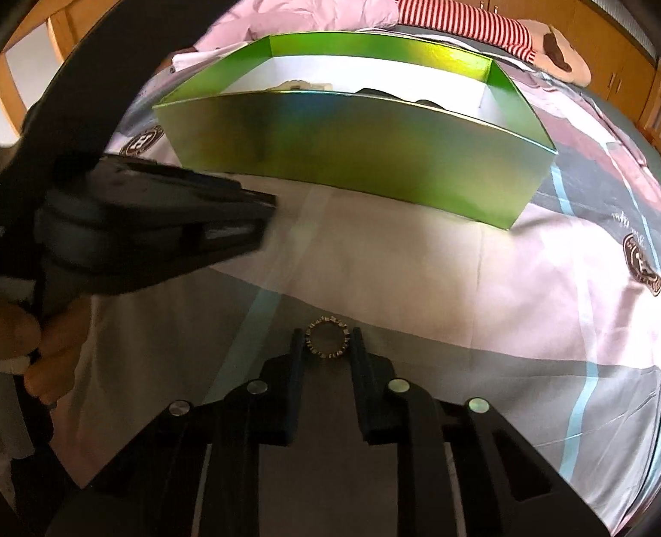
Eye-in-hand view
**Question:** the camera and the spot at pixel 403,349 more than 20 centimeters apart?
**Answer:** No.

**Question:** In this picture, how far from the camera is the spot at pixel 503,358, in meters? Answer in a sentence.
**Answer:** The z-distance from the camera to the spot at pixel 503,358 is 0.114 meters.

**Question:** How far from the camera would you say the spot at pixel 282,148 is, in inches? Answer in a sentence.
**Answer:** Seen from the camera, the spot at pixel 282,148 lies at a depth of 6.2 inches.

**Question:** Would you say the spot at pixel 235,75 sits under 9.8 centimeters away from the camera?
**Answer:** No.

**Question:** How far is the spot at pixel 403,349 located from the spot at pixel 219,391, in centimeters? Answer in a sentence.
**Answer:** From the spot at pixel 403,349 to the spot at pixel 219,391 it is 9.5 centimeters.

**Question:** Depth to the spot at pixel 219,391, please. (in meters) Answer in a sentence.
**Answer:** Measured from the camera, the spot at pixel 219,391 is 0.115 meters away.

